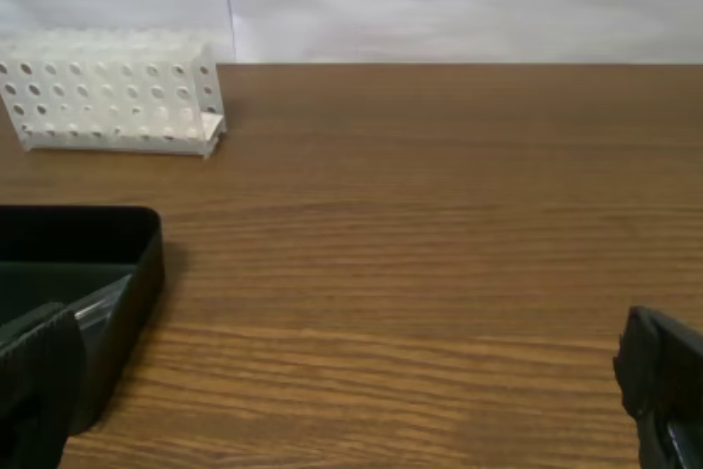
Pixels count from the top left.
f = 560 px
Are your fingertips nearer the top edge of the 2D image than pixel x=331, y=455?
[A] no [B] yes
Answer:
[B]
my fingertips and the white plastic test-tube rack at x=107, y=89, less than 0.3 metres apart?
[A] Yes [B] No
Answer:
[B]
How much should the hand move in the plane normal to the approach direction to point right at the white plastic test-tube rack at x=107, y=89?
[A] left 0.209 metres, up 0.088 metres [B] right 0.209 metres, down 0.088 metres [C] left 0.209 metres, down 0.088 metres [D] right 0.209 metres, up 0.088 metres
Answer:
[C]
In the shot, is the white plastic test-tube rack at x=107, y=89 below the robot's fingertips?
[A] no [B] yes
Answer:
[A]
